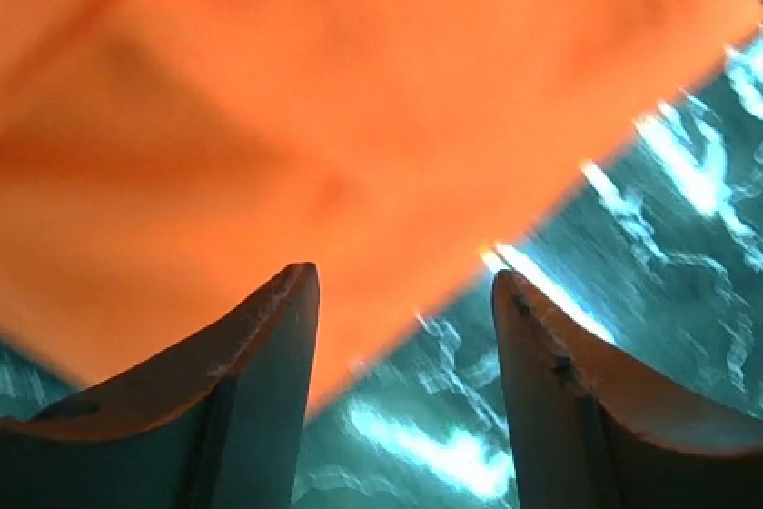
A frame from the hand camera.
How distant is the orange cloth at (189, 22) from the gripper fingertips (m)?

Looks like 0.070 m.

